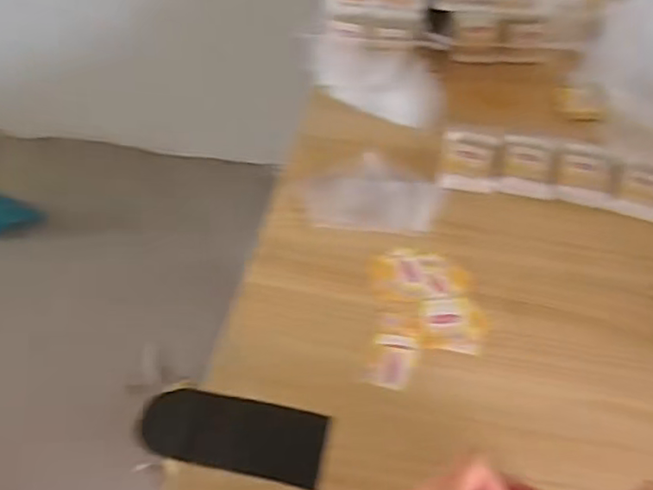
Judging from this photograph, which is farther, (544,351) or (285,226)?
(285,226)

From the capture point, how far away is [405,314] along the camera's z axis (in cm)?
57.3

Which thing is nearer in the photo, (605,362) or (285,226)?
(605,362)

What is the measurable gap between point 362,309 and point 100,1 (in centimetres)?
120.9

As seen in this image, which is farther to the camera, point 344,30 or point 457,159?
point 344,30

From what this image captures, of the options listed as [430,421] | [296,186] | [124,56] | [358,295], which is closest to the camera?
[430,421]

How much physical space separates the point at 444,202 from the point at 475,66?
225mm

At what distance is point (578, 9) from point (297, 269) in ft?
1.40

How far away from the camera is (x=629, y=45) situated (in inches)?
27.70

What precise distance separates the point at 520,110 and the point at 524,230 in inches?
8.47

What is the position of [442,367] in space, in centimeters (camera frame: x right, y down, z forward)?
(10.5, 11.0, 54.3)

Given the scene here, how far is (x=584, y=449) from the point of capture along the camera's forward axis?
519 mm

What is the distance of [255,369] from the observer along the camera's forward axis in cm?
55.0

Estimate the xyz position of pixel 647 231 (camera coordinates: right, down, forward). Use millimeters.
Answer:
(325, -14, 601)

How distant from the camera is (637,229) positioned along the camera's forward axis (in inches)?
23.77

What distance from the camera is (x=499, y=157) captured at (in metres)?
0.66

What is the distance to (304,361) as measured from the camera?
1.822ft

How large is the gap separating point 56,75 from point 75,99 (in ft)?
0.23

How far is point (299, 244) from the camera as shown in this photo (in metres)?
0.62

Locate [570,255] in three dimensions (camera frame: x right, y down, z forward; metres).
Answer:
(0.241, 0.011, 0.591)

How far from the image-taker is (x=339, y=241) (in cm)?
62.8

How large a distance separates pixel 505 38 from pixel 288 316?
1.407 feet

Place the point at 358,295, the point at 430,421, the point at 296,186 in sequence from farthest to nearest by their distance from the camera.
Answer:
the point at 296,186 > the point at 358,295 > the point at 430,421
